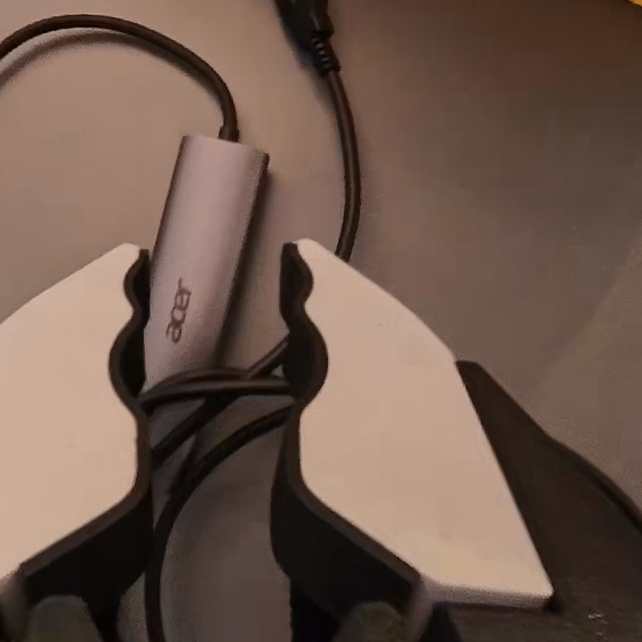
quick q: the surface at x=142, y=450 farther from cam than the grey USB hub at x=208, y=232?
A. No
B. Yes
A
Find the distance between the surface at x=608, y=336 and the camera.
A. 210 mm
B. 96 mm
A
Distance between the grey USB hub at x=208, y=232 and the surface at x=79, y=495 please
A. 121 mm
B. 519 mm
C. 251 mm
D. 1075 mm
A
